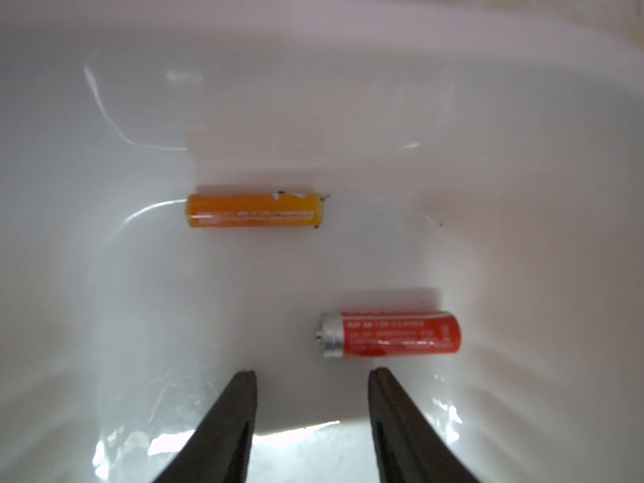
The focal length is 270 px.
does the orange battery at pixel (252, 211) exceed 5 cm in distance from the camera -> yes
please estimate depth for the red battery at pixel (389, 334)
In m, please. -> The camera is 0.095 m from the red battery at pixel (389, 334).
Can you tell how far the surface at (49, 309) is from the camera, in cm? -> I'd say 8.4 cm.
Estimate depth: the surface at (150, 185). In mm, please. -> Looks like 85 mm.
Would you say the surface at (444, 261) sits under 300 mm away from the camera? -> yes
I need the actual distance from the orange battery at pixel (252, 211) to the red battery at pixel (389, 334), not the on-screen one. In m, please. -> Approximately 0.060 m.
